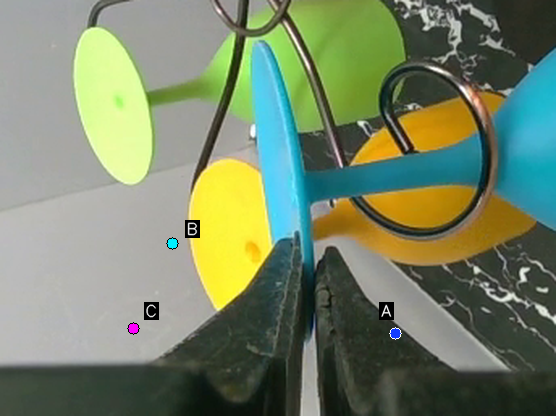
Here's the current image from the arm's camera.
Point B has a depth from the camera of 0.687m.
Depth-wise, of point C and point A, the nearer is point A.
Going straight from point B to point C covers 0.118m.
